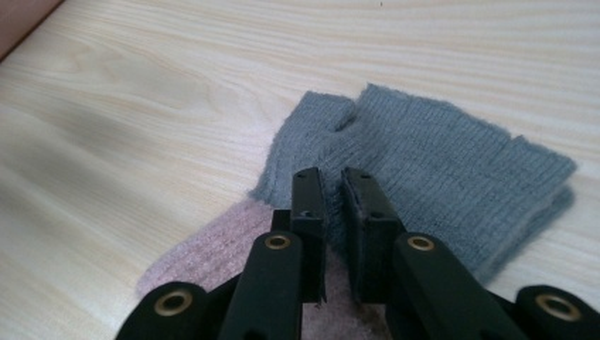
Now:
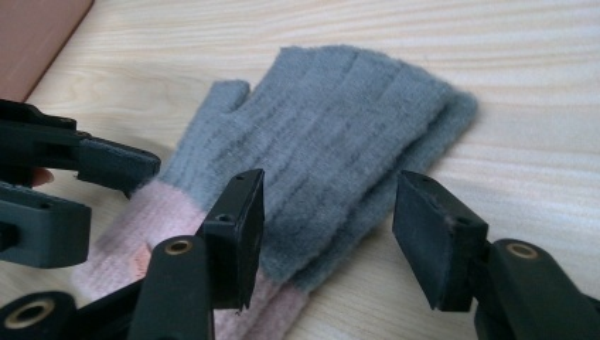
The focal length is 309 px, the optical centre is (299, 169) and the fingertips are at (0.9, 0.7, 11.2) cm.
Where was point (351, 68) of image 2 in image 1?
[457, 127]
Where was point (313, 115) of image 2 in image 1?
[419, 169]
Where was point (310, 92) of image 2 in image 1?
[411, 143]
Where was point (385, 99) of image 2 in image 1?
[499, 166]
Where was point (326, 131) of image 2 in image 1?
[436, 188]
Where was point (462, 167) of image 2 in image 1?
[546, 249]
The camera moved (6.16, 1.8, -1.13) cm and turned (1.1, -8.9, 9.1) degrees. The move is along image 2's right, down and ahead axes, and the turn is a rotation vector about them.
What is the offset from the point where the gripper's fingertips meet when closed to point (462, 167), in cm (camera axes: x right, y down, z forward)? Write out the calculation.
Match in image 1: (546, 249)
Lens distortion: small
Without the rotation = (546, 249) rotated by (-1.1, 8.9, -9.1) degrees = (650, 218)
Disparity in x = 650 - 462 = 188 px
Pixels from centre = 650 - 299 = 351 px
Depth = (focal length * move right - pixels from centre * move ahead) / disparity = (309 * 6.16 - 351 * (-1.13)) / 188 = (1903.44 - (-396.63)) / 188 = 2300.07 / 188 = 12.2 cm
Right of the camera = (x - centre x) * depth / focal length = (462 - 299) * 12.2 / 309 = 6.4 cm
Down from the camera = (y - centre y) * depth / focal length = (167 - 169) * 12.2 / 309 = -0.1 cm
Offset = (right, down, depth) - fingertips = (6.4, -0.1, 12.2) - (0.9, 0.7, 11.2) = (5.5, -0.8, 1.0) cm
Would closing now pinch that exact spot? no
